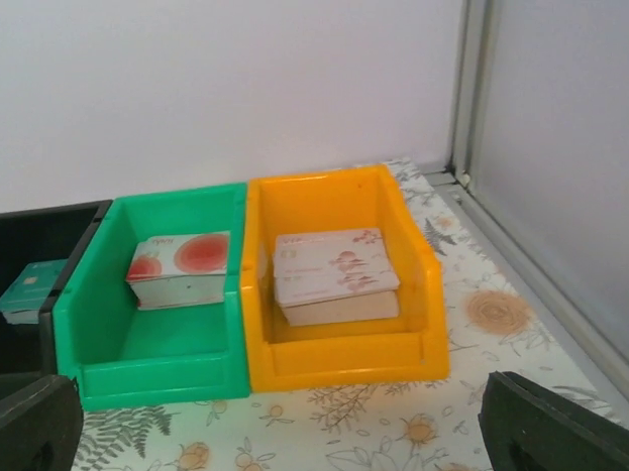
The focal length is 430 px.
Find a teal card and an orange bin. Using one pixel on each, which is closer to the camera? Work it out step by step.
Teal card: at (28, 291), depth: about 37.9 cm
Orange bin: at (379, 350), depth: about 25.9 cm
Compare the depths: 25.9 < 37.9
Answer: orange bin
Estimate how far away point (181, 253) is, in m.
0.368
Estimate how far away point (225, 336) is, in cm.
33.7
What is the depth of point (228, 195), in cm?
37.5
